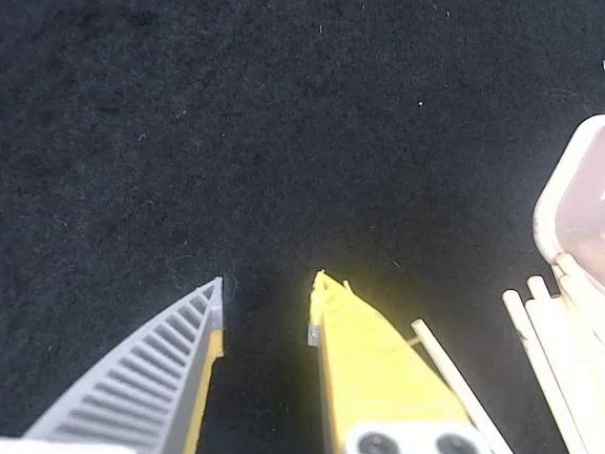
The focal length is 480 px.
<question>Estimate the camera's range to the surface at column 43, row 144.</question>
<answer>14 cm.</answer>
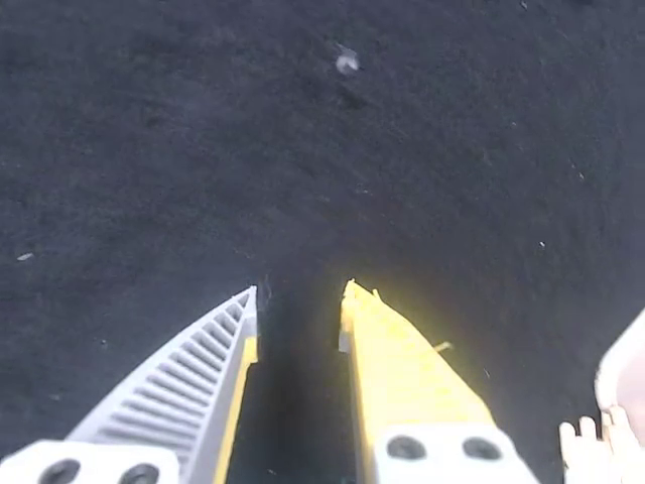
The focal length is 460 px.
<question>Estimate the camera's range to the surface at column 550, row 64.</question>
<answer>20 cm.</answer>
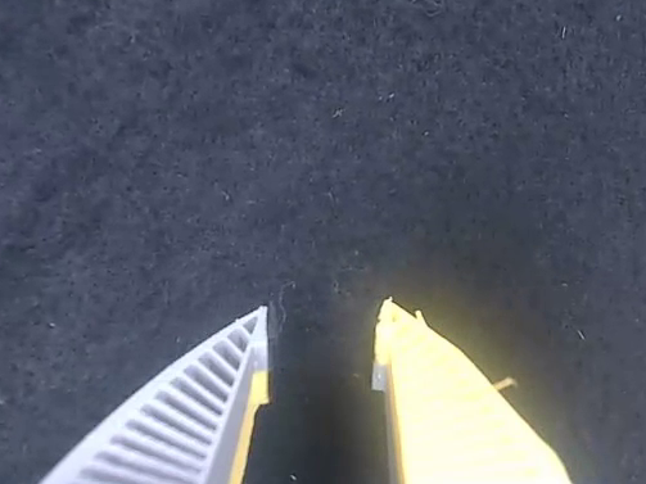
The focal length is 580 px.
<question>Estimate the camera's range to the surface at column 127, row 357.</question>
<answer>13 cm.</answer>
